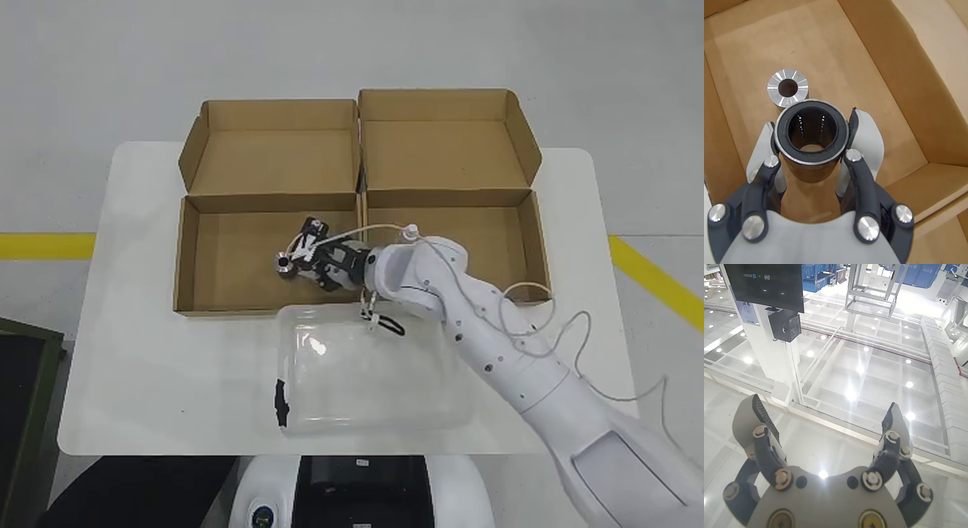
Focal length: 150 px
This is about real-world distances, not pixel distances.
The distance separating pixel x=961, y=35 and pixel x=708, y=64 is roughly 35.0cm.
The camera is separated from pixel x=885, y=17 by 15.4cm.
Between pixel x=741, y=61 and pixel x=961, y=35, the one lying at greater depth is pixel x=961, y=35.
Measured from the camera, pixel x=708, y=64 is 17.1cm away.
The picture puts pixel x=834, y=76 at a depth of 19.1cm.
Relative to the camera, pixel x=720, y=108 sits at a depth of 16.1cm.
